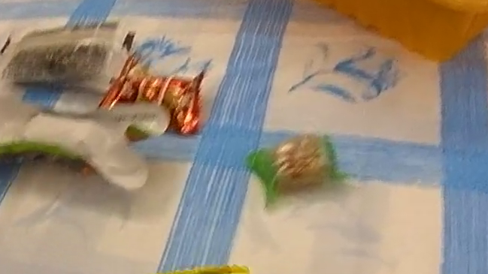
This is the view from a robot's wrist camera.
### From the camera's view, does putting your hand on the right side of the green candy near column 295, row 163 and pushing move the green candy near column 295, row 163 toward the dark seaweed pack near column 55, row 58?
yes

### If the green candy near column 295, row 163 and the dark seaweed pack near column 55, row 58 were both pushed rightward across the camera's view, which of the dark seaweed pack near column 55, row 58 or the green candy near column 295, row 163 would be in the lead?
the green candy

